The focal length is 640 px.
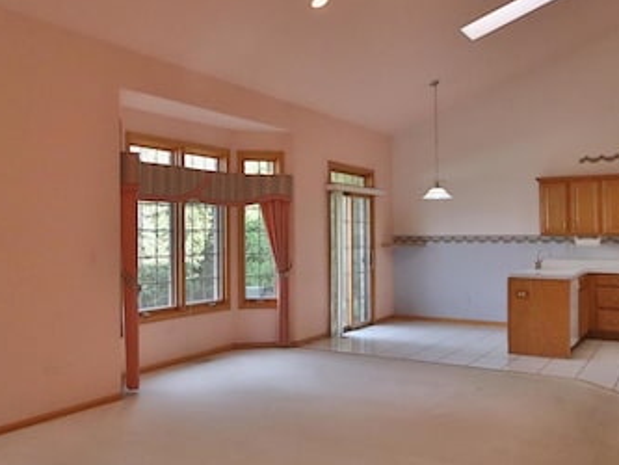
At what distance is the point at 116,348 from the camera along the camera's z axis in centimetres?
495

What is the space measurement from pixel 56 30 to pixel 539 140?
646cm

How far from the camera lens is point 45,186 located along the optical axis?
435 centimetres

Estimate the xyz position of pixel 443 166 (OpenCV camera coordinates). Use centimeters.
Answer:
(187, -95, 930)

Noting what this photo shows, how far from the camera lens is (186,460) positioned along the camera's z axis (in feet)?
12.1

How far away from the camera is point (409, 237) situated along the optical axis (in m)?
9.60

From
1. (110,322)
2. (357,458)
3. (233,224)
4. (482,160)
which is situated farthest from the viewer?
(482,160)

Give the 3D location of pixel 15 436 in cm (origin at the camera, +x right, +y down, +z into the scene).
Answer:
(-191, 132, 402)

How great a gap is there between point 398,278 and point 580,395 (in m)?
4.44

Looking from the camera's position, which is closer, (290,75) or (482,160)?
(290,75)

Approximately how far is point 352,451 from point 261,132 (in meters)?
4.02

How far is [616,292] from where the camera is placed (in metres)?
7.97

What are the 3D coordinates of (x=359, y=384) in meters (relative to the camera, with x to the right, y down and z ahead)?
(0.41, 1.29, 5.56)

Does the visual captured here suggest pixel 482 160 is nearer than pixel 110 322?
No

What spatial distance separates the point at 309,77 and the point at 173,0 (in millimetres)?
2269

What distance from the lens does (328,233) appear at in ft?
25.6

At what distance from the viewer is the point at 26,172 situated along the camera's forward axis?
4.21 m

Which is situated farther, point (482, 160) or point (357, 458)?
point (482, 160)

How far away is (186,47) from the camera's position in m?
5.22

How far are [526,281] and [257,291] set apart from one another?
9.40ft

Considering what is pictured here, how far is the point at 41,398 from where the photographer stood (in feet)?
14.3

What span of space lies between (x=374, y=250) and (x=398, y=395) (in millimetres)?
3990

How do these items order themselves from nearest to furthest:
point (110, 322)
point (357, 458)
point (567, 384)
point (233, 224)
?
1. point (357, 458)
2. point (110, 322)
3. point (567, 384)
4. point (233, 224)
